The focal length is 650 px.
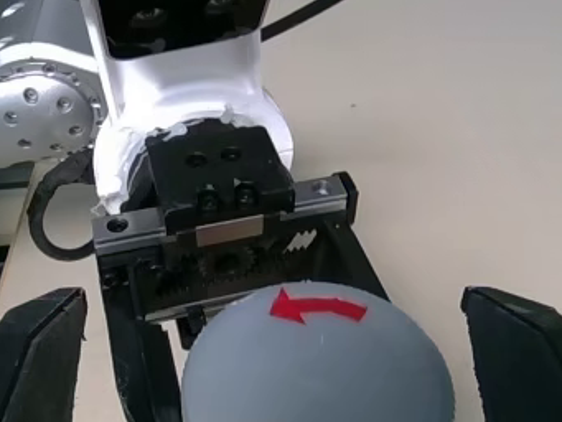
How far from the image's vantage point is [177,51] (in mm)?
187

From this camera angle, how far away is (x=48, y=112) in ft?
0.807

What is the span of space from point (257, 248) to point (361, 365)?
0.279 feet

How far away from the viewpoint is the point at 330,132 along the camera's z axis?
46.5cm

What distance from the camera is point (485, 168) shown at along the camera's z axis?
0.431 meters

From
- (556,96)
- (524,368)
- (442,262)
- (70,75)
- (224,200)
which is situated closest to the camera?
(524,368)

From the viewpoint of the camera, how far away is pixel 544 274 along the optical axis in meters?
0.359

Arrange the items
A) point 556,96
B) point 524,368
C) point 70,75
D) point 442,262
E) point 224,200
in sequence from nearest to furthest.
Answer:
point 524,368
point 224,200
point 70,75
point 442,262
point 556,96

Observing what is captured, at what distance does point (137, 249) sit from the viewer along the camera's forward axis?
0.593 feet

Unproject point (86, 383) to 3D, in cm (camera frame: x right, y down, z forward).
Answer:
(-9.5, 8.4, 30.6)

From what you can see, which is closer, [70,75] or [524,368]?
[524,368]

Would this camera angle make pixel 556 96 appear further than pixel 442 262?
Yes

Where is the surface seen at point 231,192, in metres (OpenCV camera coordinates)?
(-0.013, -0.005, 0.175)

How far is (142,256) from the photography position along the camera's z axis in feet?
0.598

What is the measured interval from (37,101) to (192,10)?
0.353 ft

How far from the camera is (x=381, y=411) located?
10.8 centimetres

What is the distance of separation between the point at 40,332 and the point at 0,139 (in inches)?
7.11

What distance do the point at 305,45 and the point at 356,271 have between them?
1.361ft

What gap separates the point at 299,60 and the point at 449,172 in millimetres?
179

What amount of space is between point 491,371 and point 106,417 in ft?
0.737

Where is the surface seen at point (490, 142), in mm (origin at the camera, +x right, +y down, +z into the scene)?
(139, -45, 454)

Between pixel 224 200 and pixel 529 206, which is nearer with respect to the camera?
pixel 224 200

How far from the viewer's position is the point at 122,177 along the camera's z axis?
0.668ft
